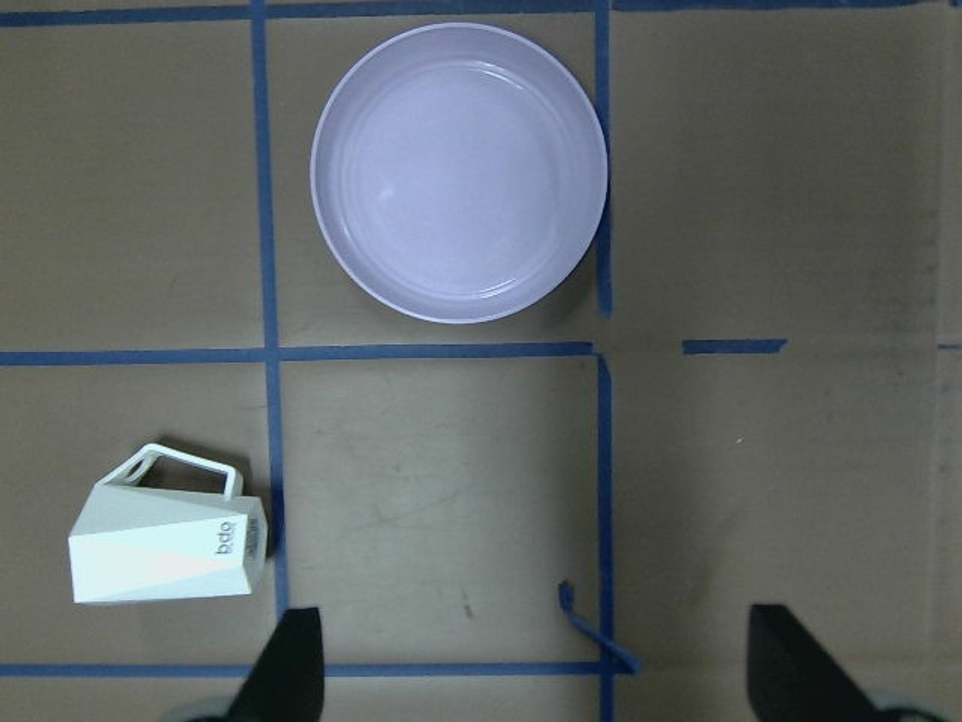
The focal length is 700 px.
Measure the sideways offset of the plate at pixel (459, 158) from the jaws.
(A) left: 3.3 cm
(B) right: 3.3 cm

(A) left: 3.3 cm

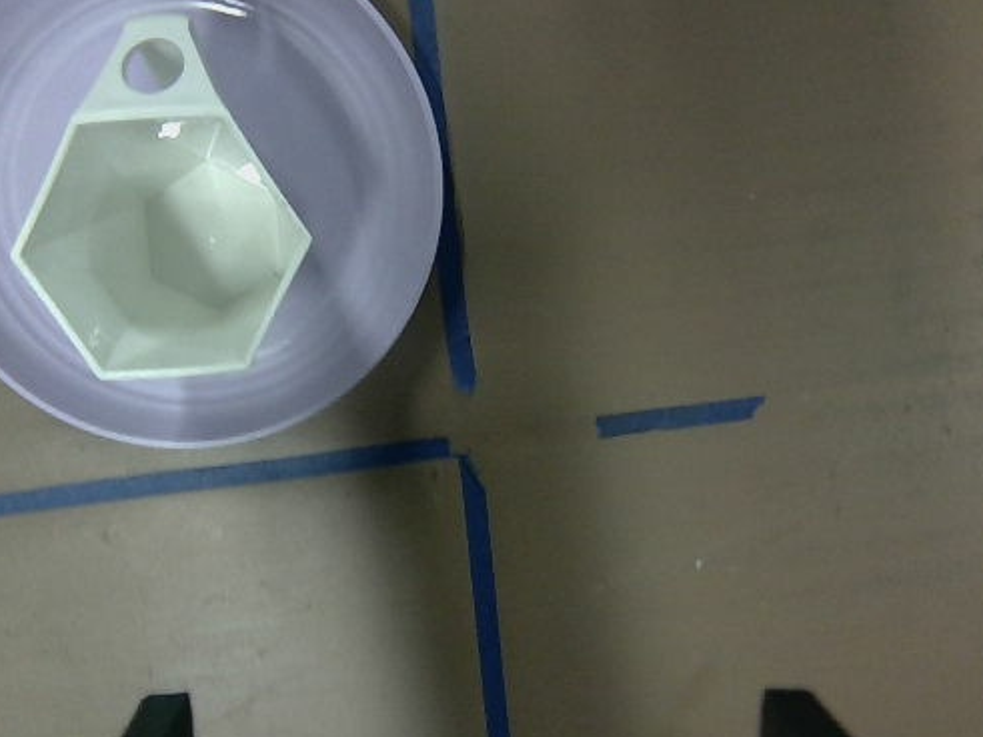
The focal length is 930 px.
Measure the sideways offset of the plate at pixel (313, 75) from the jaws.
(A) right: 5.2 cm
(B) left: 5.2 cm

(B) left: 5.2 cm

